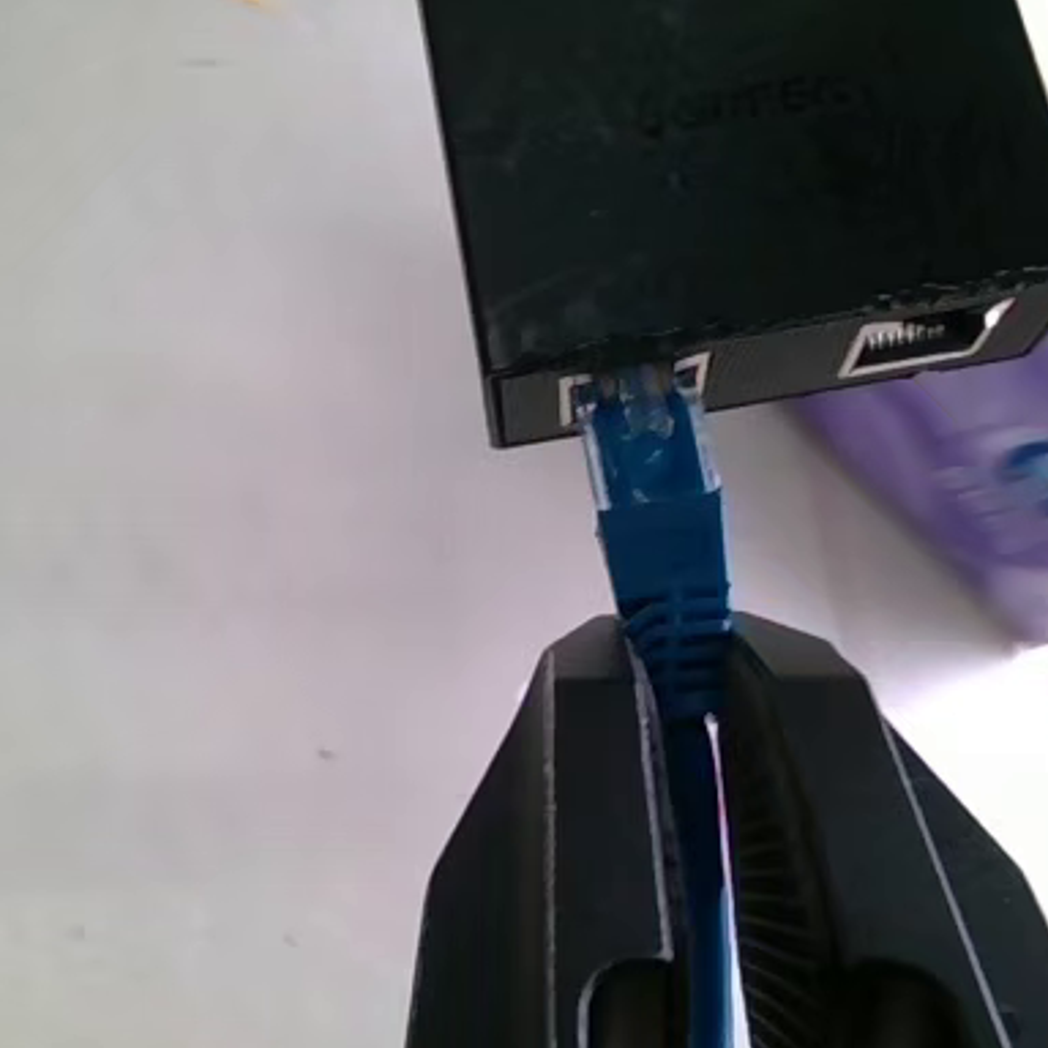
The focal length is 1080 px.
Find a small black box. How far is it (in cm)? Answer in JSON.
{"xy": [754, 162], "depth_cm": 9.3}
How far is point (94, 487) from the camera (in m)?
0.163
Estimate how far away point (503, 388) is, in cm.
9.3
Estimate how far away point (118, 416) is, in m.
0.169
